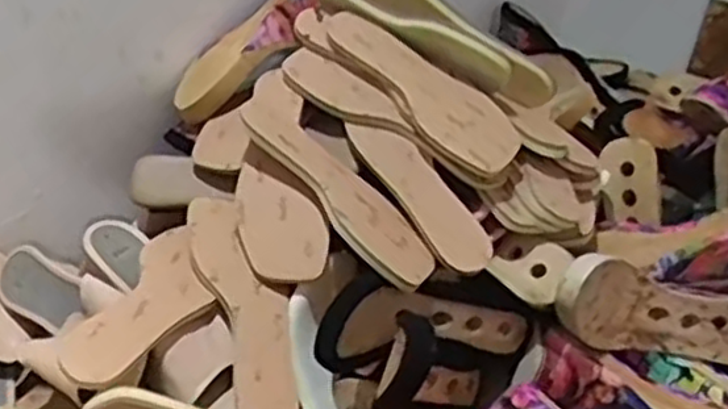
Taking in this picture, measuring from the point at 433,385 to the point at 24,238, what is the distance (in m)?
0.432

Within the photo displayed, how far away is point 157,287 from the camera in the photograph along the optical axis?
0.724m

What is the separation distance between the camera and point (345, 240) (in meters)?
0.756

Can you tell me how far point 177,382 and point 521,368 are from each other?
1.040ft

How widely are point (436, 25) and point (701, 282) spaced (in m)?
0.370

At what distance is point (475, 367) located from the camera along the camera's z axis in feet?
2.704

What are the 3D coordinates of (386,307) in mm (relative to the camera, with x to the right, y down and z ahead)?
(19, 89, 746)

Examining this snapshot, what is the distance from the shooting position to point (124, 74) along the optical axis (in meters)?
0.875

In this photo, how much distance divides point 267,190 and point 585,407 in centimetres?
34.7

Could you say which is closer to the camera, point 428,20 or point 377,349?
point 377,349

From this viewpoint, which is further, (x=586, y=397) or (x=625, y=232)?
(x=625, y=232)

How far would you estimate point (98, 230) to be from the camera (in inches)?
30.91

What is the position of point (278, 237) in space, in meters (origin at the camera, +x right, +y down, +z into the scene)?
(-0.078, 0.030, 0.779)

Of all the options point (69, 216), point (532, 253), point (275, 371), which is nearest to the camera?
point (275, 371)

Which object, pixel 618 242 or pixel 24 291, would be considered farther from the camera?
pixel 618 242

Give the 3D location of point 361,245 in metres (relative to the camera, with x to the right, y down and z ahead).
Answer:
(-0.002, 0.035, 0.745)

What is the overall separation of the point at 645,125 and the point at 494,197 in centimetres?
29.1

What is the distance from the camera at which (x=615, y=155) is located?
0.941m

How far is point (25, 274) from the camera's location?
0.807m

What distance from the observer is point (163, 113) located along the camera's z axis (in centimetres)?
91.6

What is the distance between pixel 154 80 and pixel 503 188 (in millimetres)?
381

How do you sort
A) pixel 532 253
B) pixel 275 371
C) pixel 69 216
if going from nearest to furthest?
pixel 275 371
pixel 532 253
pixel 69 216

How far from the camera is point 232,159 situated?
834 millimetres
